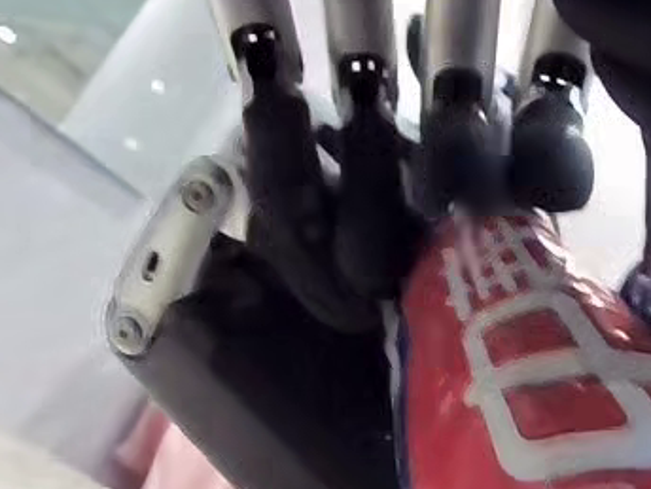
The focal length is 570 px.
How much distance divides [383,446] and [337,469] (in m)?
0.010

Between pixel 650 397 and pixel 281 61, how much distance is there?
0.088 meters

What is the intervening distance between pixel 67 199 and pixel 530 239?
0.659 m

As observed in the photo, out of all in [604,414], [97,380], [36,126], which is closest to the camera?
[604,414]

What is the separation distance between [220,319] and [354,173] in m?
0.045

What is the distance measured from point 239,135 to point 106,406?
739mm

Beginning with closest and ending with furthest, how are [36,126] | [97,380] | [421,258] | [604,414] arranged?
[604,414] < [421,258] < [36,126] < [97,380]

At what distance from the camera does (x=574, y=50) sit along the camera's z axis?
0.114m

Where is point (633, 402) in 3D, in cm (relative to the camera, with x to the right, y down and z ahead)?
(3.8, 1.9, 6.7)

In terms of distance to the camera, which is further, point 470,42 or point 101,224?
point 101,224

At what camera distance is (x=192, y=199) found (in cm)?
13.6

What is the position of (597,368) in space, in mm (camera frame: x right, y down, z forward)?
(36, 16, 73)

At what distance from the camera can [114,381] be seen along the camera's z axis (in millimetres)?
800

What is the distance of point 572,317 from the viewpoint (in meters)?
0.082

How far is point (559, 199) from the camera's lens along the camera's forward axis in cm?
11.2

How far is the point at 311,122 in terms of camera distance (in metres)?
0.120

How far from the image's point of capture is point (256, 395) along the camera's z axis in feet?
0.413

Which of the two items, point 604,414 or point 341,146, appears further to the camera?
point 341,146

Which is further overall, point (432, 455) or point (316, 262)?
point (316, 262)

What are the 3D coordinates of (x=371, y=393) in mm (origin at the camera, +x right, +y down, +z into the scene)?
(11, 32, 129)

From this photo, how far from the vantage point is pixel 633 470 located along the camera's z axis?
0.198ft

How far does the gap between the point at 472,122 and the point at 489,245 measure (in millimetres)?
30

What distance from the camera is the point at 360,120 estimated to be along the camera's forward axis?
0.403 ft
